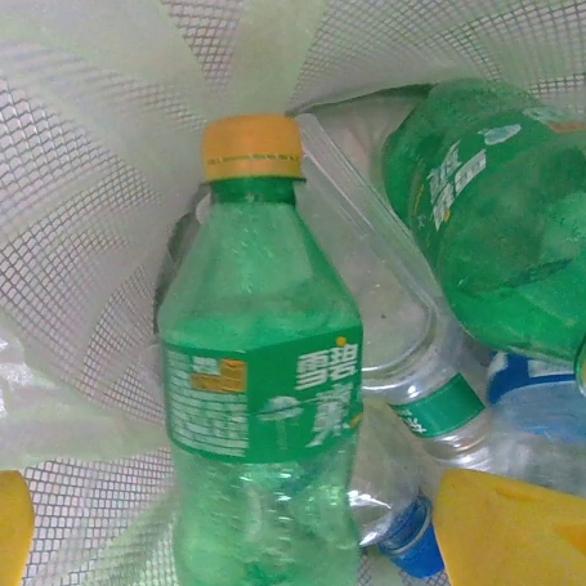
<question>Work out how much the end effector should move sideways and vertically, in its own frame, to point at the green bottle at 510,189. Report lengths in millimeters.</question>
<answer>In the gripper's frame, pointing the fingers straight at the green bottle at 510,189 calls for a shift of 71 mm to the right and 44 mm up.</answer>
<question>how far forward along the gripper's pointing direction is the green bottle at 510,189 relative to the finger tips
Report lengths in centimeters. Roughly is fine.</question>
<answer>Moving straight along its axis, the tool tip reaches the level of the green bottle at 510,189 after 6 cm.</answer>
